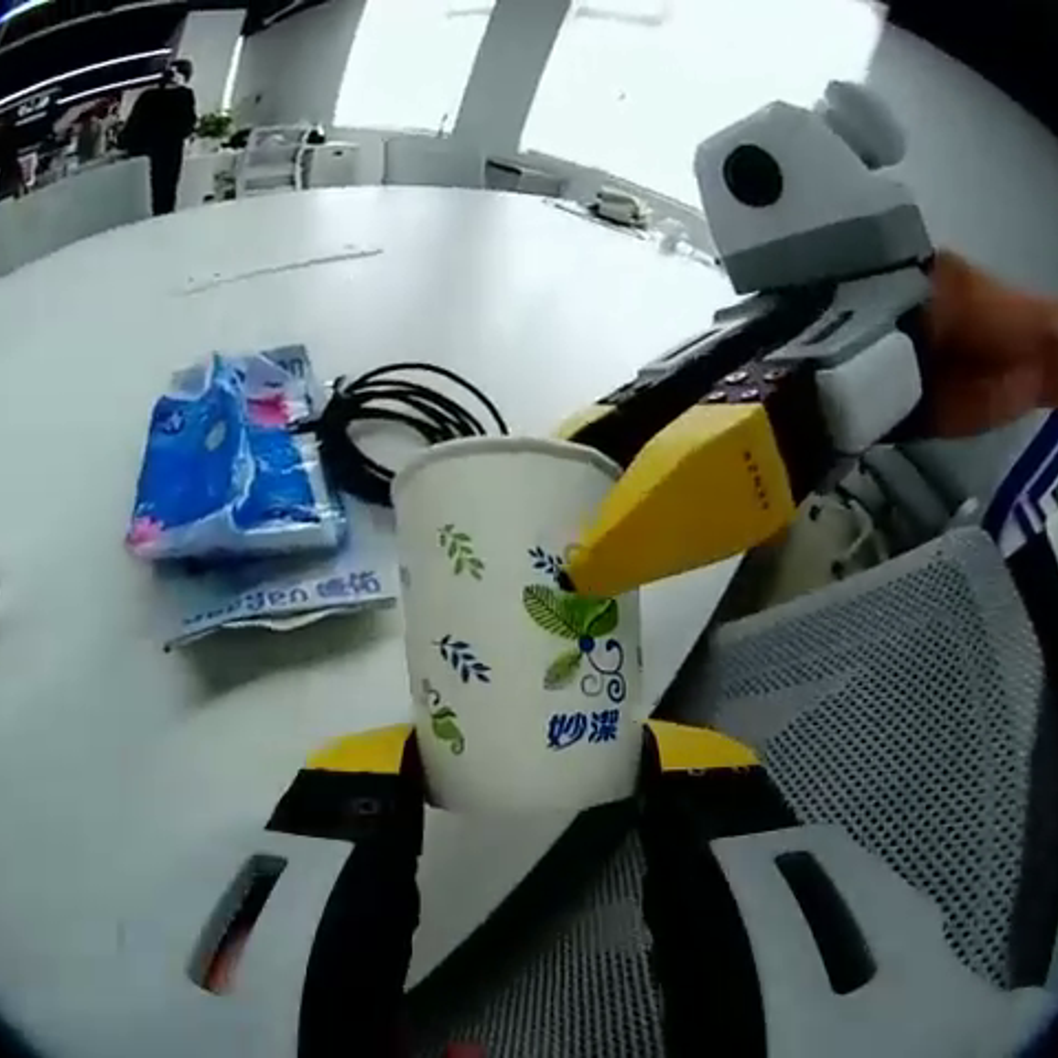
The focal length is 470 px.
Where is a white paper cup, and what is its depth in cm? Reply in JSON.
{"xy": [525, 666], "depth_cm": 8.9}
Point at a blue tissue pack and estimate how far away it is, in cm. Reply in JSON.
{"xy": [232, 486], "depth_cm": 17.1}
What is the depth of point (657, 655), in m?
0.222
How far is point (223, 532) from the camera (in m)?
0.154
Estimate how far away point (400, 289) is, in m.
0.445
